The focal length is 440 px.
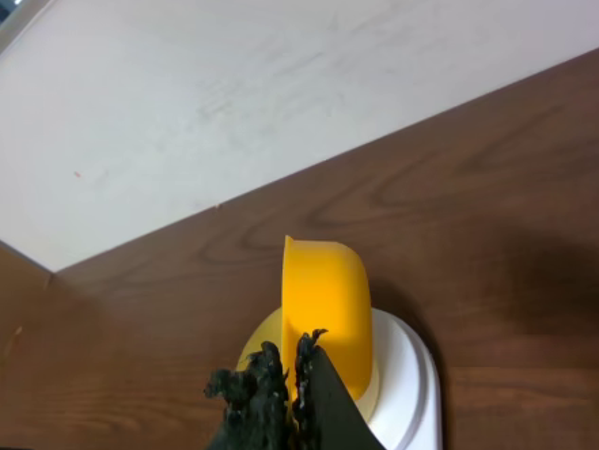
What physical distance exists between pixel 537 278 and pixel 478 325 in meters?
0.059

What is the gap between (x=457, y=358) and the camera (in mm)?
351

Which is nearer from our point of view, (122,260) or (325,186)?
(325,186)

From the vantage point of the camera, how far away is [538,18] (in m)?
0.449

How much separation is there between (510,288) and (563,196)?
9.7 cm

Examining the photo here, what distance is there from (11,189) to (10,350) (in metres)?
0.338

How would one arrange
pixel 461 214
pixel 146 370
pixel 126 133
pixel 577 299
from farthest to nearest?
pixel 126 133, pixel 146 370, pixel 461 214, pixel 577 299

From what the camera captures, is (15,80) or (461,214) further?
(15,80)

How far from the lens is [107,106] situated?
593mm

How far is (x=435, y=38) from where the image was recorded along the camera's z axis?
1.557ft

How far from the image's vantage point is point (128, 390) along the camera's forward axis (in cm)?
56.2

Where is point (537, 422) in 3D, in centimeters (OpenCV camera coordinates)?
(15.7, 13.0, 29.6)

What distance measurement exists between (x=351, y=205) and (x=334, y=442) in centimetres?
47.6

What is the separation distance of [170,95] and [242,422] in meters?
0.559

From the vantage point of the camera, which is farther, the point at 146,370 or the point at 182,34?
the point at 146,370

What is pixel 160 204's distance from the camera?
2.413 ft

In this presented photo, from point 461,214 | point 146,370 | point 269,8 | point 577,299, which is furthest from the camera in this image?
point 146,370

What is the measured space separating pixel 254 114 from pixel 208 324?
0.905 ft

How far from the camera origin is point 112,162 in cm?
67.6

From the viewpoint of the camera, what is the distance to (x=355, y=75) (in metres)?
0.515

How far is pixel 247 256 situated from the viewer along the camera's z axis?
59.1 centimetres

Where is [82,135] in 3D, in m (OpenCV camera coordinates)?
(-0.324, -0.133, 0.639)

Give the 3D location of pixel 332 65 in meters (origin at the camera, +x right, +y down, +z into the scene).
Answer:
(0.037, -0.182, 0.509)
